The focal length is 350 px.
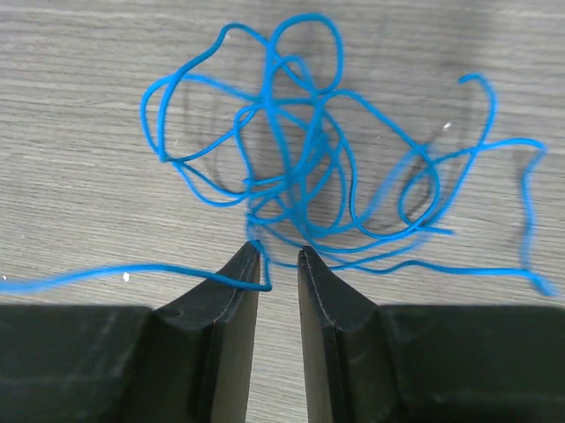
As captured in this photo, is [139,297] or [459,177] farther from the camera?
[139,297]

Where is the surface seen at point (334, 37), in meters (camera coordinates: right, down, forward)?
(0.019, -0.065, 0.128)

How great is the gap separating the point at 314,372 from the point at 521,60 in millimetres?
128

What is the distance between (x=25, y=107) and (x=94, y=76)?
41 mm

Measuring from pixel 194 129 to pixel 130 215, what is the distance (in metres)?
0.058

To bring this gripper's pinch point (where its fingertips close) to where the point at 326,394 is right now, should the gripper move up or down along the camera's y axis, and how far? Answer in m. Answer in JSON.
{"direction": "down", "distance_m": 0.017}

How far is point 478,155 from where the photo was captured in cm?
13.6

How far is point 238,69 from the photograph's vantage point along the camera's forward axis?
138 millimetres

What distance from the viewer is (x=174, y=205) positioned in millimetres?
166

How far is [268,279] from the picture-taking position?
172 mm

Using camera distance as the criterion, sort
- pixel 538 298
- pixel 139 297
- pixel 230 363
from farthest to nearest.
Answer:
pixel 139 297 → pixel 538 298 → pixel 230 363

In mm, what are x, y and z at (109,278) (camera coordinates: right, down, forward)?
(-96, 37, 189)

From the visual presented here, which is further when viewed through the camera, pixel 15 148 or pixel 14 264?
pixel 14 264

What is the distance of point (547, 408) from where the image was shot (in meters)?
0.030

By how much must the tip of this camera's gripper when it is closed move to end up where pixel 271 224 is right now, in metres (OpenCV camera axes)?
(-0.003, -0.012, 0.012)

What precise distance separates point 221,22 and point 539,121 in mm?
127

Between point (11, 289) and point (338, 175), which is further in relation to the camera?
point (11, 289)

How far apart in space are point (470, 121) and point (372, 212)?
52 millimetres

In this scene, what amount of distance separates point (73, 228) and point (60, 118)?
0.187ft

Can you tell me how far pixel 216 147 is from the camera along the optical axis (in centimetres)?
15.2

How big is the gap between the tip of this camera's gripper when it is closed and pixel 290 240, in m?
0.016

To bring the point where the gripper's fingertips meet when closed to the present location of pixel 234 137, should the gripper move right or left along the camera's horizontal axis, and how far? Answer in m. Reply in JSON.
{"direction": "left", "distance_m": 0.019}

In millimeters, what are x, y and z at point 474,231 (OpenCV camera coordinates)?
(82, 9, 148)

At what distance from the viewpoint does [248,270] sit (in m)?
0.111

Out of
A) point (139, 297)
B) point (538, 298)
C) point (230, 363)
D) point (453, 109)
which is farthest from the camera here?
point (139, 297)

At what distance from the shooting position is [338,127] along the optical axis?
14.0 centimetres

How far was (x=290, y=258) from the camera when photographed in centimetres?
16.7
